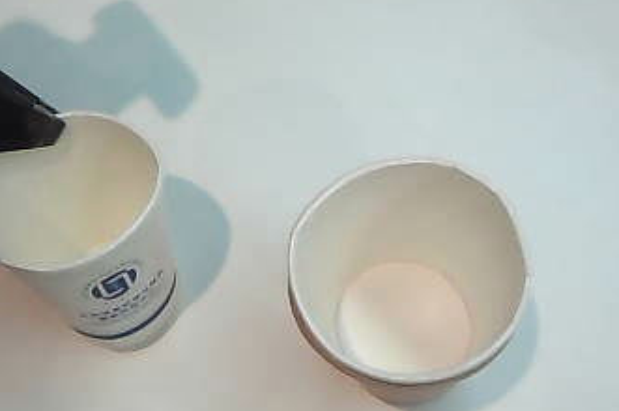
Q1. Give your best guess for how wide the white cup is. Give it in inches. A rough figure will do. Don't use digits.
A1. Three inches

Q2. Give me the depth of the white cup. Give it in inches. A rough figure will do. Don't use digits.
A2. Fourteen inches

